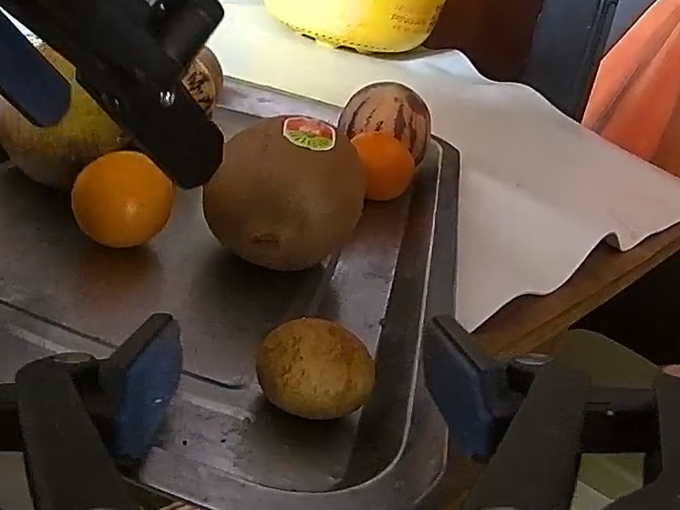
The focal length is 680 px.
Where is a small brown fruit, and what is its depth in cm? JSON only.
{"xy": [314, 368], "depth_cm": 16.0}
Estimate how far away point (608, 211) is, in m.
0.39
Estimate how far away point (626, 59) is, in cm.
78.2
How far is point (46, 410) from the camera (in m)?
0.08
